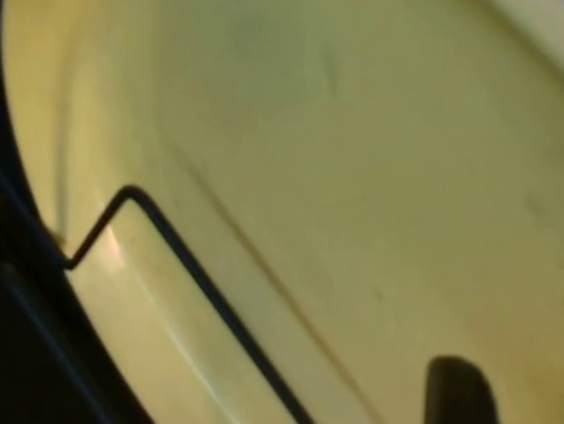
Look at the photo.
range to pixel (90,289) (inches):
10
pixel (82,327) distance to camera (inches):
11
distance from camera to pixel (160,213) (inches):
9
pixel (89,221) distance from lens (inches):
10
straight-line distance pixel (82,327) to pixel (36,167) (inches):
2
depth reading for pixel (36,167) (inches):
10
